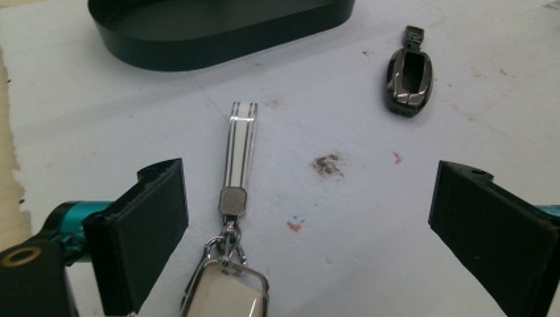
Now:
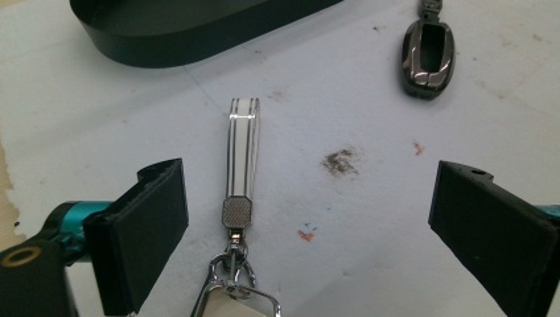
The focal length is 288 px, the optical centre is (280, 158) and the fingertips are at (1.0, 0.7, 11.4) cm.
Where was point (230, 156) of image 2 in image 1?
[229, 152]
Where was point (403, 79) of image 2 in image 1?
[387, 98]
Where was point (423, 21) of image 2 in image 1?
[406, 49]
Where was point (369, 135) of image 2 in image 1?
[354, 143]
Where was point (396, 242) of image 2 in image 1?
[375, 236]
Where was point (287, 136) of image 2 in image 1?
[281, 139]
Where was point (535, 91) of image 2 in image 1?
[500, 117]
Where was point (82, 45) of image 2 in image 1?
[93, 45]
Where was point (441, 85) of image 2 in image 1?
[420, 104]
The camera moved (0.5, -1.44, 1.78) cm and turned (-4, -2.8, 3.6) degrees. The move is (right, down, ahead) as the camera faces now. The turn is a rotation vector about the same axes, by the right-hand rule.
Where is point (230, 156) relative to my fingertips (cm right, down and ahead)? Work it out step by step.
Same point in image 1: (229, 152)
Lens distortion: small
With the camera's turn undone = (229, 152) rotated by (4, 2.8, -3.6) degrees = (242, 135)
Disparity in y = 135 - 156 = -21 px
Pixels from centre = 135 - 158 = -23 px
Depth = (focal length * move down - pixels from centre * move ahead) / disparity = (288 * (-1.44) - (-23) * 1.78) / (-21) = (-414.72 - (-40.94)) / (-21) = -373.78 / (-21) = 17.8 cm
Right of the camera = (x - centre x) * depth / focal length = (230 - 280) * 17.8 / 288 = -3.1 cm
Down from the camera = (y - centre y) * depth / focal length = (156 - 158) * 17.8 / 288 = -0.1 cm
Offset = (right, down, depth) - fingertips = (-3.1, -0.1, 17.8) - (1.0, 0.7, 11.4) = (-4.1, -0.8, 6.4) cm
Between the fingers? no
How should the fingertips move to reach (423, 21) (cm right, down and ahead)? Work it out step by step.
Same point in image 1: (406, 49)
Lens distortion: small
With the camera's turn undone = (406, 49) rotated by (4, 2.8, -3.6) degrees = (419, 14)
Disparity in y = 14 - 21 = -7 px, too small to triangulate
Estimated depth ~ 24.3 cm
Right of the camera ~ 12.2 cm
Down from the camera ~ -11.7 cm
Offset = (right, down, depth) - fingertips = (12.2, -11.7, 24.3) - (1.0, 0.7, 11.4) = (11.2, -12.4, 12.9) cm
Between the fingers? no
